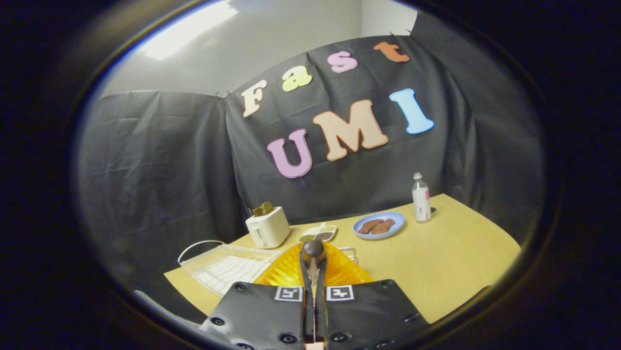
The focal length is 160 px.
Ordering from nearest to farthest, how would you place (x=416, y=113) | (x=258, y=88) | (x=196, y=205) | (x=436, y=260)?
(x=436, y=260)
(x=416, y=113)
(x=196, y=205)
(x=258, y=88)

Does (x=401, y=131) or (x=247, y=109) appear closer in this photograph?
(x=401, y=131)

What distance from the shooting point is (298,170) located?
1004mm

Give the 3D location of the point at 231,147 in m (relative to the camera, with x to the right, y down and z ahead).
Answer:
(-0.731, -0.339, 1.231)

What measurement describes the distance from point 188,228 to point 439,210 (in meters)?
1.424

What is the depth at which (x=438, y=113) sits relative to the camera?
581 mm

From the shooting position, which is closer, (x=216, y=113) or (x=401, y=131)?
(x=401, y=131)

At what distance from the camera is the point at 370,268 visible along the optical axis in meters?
0.329

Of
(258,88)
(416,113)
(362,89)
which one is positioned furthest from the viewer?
(258,88)

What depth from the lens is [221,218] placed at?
1.027 meters

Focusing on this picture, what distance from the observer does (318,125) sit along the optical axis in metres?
0.901

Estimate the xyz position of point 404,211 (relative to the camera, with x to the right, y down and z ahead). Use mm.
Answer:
(387, 150, 600)

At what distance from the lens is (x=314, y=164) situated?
95.3 cm

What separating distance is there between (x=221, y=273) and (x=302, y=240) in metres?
0.376

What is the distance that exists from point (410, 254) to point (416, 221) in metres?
0.200

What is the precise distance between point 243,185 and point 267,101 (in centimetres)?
78.3

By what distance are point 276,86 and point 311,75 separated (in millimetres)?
292

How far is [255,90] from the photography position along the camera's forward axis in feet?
3.482

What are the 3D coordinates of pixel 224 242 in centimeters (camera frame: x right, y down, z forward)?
(-68.4, 53.0, 98.3)

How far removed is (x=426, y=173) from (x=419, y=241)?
0.493 m

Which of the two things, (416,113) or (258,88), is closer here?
(416,113)

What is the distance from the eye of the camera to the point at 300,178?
100.5 cm

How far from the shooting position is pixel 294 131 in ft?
3.186
